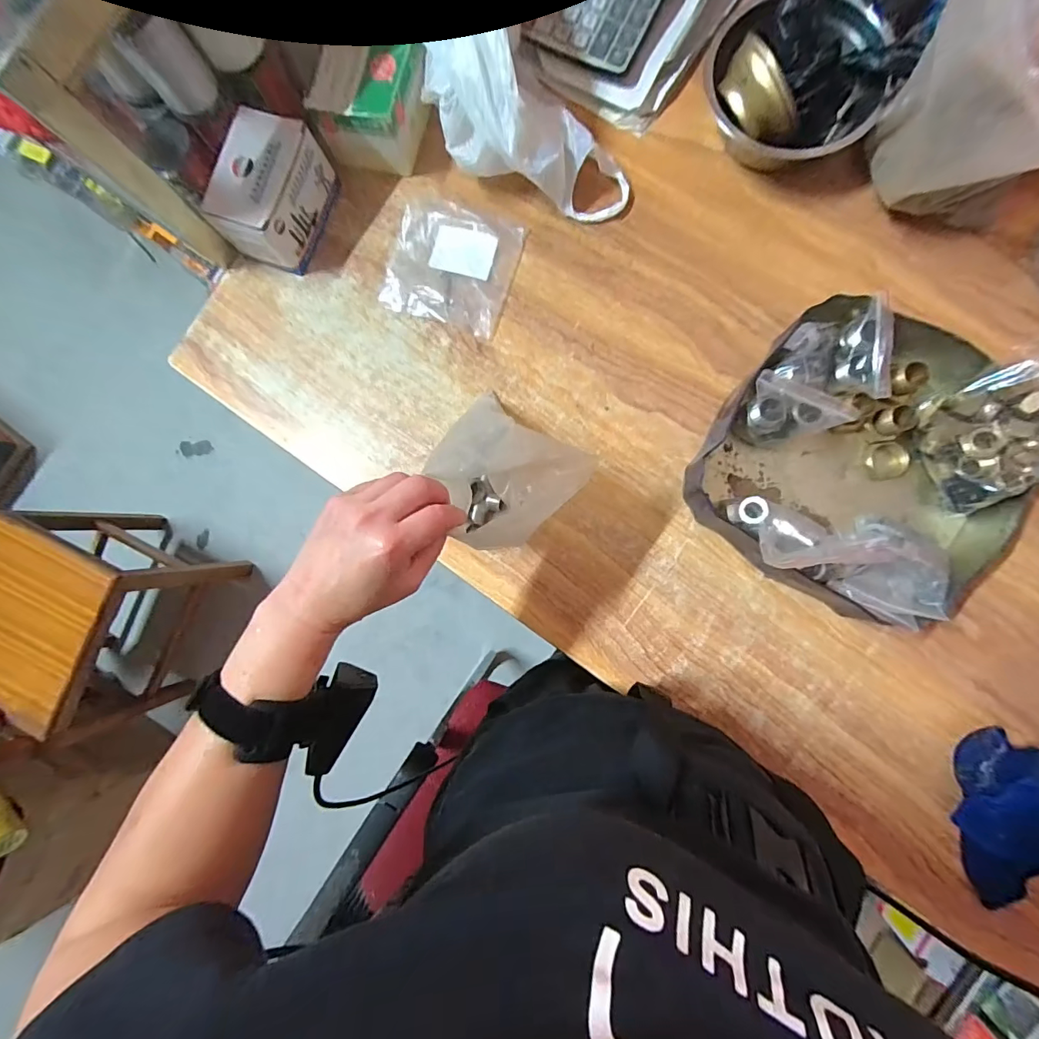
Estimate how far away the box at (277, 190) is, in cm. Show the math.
Opposite edges: (301, 120), (250, 258)
Real size ~ 16.3 cm
Size in pixels = sqrt((301 - 250)**2 + (258 - 120)**2) = 147 px
Focal length ~ 470 px
Depth = focal length * real size / size in pixels = 470 * 16.3 / 147 = 52.1 cm
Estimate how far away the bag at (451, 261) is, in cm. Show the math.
Opposite edges: (392, 247), (510, 286)
Real size ~ 14.0 cm
Size in pixels = sqrt((510 - 392)**2 + (286 - 247)**2) = 124 px
Depth = focal length * real size / size in pixels = 470 * 14.0 / 124 = 53.1 cm
